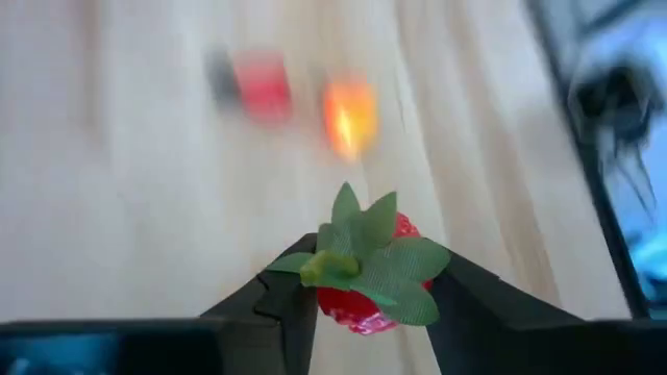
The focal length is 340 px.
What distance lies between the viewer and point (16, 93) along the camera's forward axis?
142 millimetres

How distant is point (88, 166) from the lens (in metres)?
0.144

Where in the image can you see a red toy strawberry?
[365, 281]

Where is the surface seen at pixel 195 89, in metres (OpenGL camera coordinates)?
(-0.071, 0.051, -0.168)

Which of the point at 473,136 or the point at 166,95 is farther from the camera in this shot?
the point at 473,136

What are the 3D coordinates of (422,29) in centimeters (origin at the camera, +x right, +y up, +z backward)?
(5.9, 11.1, -23.1)

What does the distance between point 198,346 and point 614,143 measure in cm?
30.8

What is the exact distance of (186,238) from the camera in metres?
0.150

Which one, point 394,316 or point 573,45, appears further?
point 573,45

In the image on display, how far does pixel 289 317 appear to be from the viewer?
64 millimetres

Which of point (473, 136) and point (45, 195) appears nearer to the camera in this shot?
point (45, 195)

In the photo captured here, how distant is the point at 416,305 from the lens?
7.5cm

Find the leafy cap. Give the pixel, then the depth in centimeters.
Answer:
(365, 255), 8.2 centimeters

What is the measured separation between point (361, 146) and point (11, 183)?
0.156 meters

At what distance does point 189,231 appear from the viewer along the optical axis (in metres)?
0.151

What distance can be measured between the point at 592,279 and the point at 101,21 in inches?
12.93

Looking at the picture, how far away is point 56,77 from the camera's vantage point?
0.148 meters

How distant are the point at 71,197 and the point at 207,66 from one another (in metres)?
0.087

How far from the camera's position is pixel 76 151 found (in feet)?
0.472
